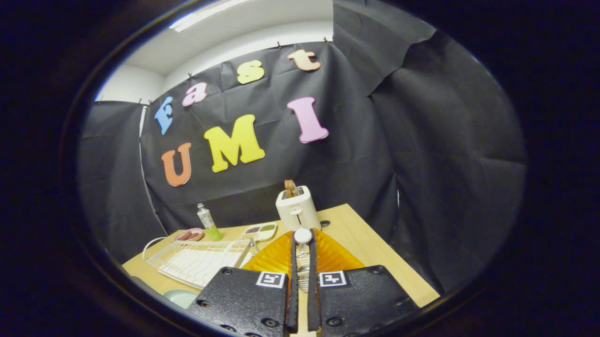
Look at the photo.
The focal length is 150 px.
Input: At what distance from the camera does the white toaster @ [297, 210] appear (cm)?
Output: 45.6 centimeters
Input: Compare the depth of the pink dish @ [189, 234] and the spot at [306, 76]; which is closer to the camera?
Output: the pink dish @ [189, 234]
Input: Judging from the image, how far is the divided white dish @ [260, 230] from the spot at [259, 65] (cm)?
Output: 121.2 centimeters
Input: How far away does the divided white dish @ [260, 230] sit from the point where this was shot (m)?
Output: 0.593 meters
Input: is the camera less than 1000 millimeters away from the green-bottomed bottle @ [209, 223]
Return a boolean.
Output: true
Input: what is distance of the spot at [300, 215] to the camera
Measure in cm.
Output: 45.7 centimeters
